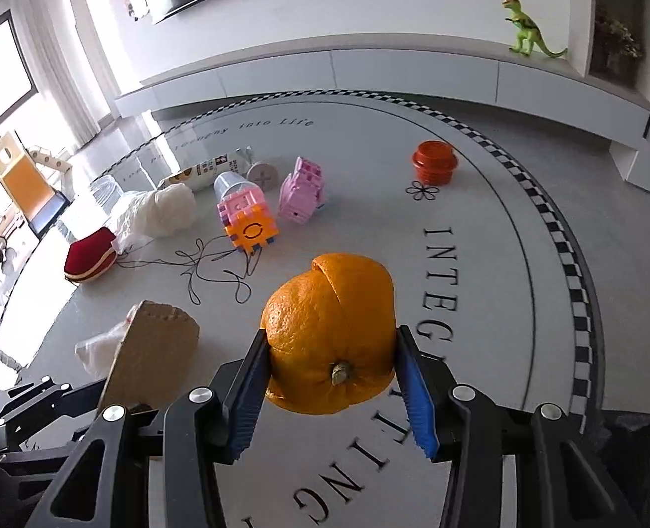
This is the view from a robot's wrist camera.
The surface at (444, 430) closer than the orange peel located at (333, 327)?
Yes

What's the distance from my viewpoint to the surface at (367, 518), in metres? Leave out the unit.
0.12

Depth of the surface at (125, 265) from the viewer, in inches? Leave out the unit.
11

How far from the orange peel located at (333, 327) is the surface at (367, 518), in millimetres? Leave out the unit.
119

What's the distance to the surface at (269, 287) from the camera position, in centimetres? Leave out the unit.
23

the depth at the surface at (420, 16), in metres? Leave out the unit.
0.94

